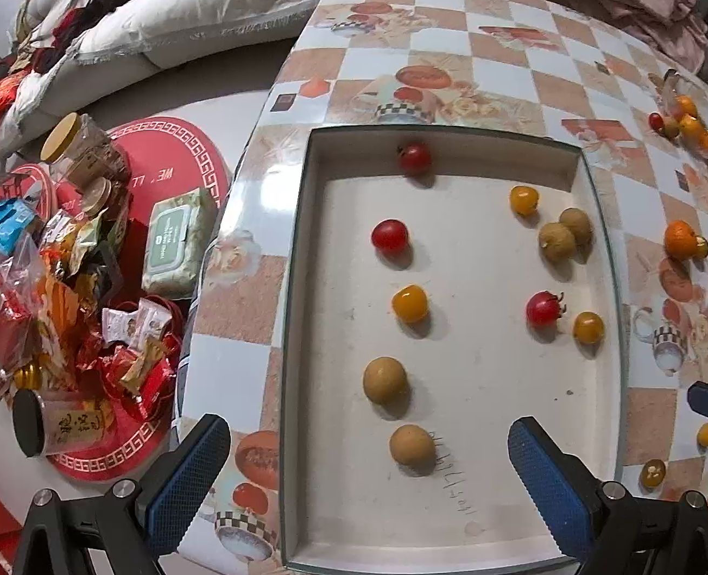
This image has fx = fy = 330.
distance from camera to the shallow white tray located at (472, 134): 0.215 m.
the low red round table located at (168, 166) camera range: 0.534 m.
depth difference (the point at (410, 160) farther than the point at (619, 358)): 0.067 m.
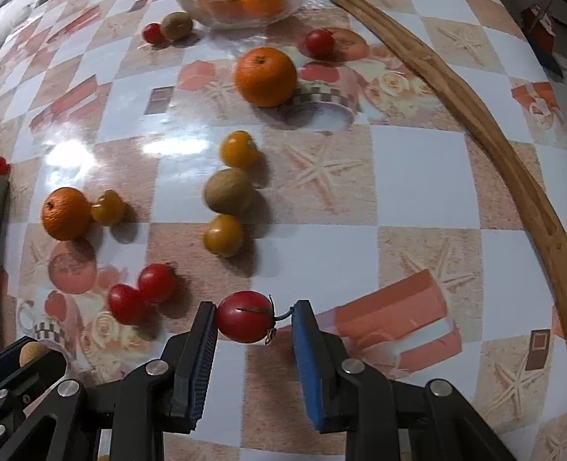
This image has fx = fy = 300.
distance from camera to the point at (269, 348): 0.146 m.
the checkered printed tablecloth located at (416, 166) camera range: 0.161 m.
depth difference (the point at (290, 54) farther than the point at (363, 252)): 0.036 m.
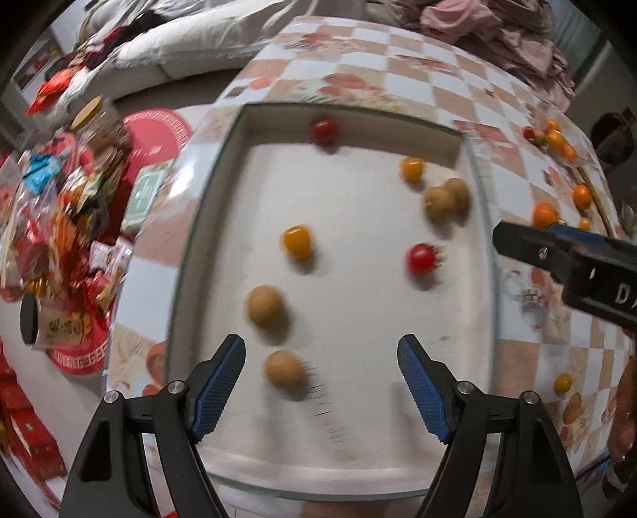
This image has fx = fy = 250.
distance from camera to the brown longan located at (284, 369): 0.132 m.
the point at (431, 236) camera range: 0.179 m.
depth difference (the point at (227, 75) farther than the shallow white tray located at (358, 310)): 0.826 m.
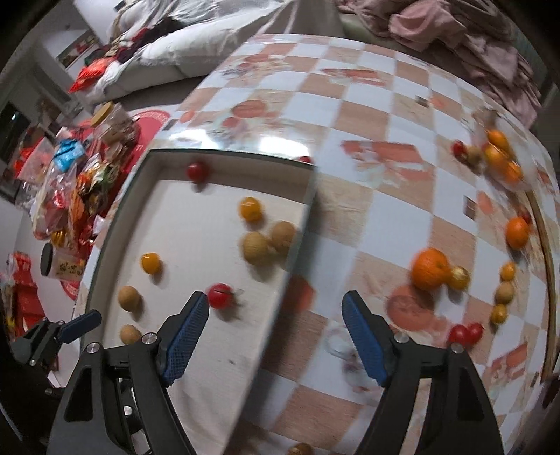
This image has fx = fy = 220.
distance from camera to the red tomato located at (219, 295): 0.164 m.
the point at (244, 333) camera range: 0.170 m.
depth difference (the point at (371, 251) farther than the point at (403, 338)): 0.105 m.
